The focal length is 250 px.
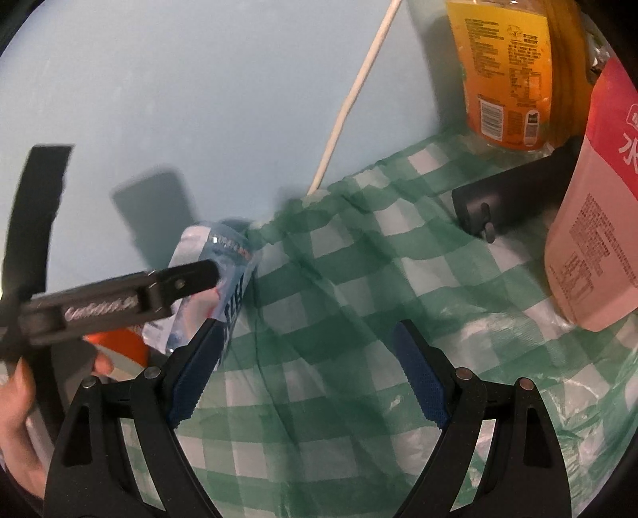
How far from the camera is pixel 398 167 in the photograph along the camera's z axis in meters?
0.210

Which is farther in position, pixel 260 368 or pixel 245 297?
pixel 245 297

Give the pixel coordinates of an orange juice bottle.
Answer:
(503, 72)

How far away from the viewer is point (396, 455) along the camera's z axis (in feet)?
0.324

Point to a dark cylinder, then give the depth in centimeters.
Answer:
[514,195], 12.0 centimeters

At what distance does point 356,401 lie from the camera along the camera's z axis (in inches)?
5.02

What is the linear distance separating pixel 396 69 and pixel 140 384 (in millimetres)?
261

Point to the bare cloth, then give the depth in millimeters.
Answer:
[339,279], 175 millimeters

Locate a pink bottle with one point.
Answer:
(594,223)

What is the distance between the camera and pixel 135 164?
17.8 cm

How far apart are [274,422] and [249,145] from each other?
223mm

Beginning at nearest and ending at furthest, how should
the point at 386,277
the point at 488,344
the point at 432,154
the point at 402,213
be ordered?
the point at 488,344
the point at 386,277
the point at 402,213
the point at 432,154

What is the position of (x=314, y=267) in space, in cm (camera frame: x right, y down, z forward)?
(0.4, 0.6, 19.2)

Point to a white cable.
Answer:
[351,96]

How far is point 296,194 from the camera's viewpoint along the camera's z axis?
0.248 meters

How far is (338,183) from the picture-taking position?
232mm

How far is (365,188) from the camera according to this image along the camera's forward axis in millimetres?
212

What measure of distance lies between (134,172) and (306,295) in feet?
0.664

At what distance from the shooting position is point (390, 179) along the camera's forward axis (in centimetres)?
20.6

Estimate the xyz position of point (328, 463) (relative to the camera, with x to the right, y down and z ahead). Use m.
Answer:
(0.011, 0.126, 0.113)

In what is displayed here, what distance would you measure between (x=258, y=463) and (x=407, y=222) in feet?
0.691

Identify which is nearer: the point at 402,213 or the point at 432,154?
the point at 402,213
